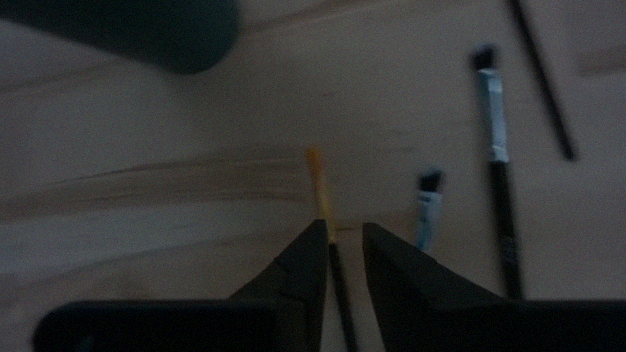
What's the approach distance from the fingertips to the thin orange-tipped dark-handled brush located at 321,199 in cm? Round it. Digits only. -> 4
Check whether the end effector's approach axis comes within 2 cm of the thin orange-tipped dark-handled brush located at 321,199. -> Yes.
